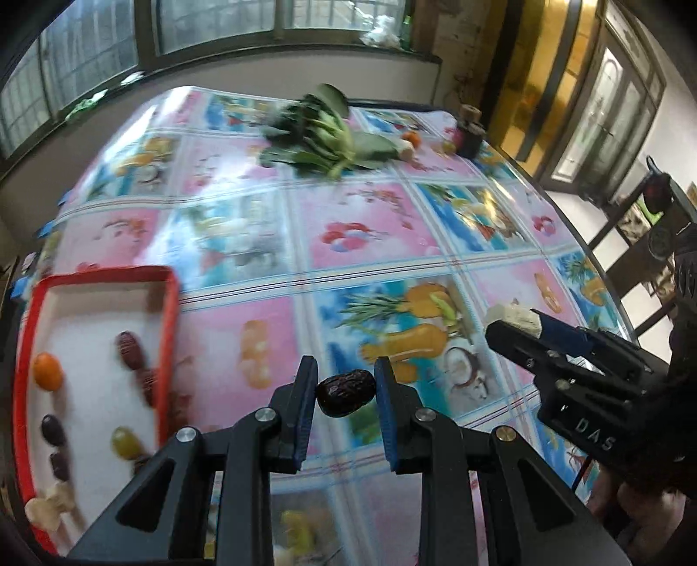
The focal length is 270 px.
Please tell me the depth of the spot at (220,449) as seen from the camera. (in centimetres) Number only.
6.4
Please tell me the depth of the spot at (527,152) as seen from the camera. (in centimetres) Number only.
108.2
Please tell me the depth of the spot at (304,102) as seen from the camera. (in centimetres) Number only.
36.7
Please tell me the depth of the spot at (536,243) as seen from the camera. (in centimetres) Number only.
28.8
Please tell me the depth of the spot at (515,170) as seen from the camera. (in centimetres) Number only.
38.3
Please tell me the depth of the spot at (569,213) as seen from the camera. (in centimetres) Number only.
179.7
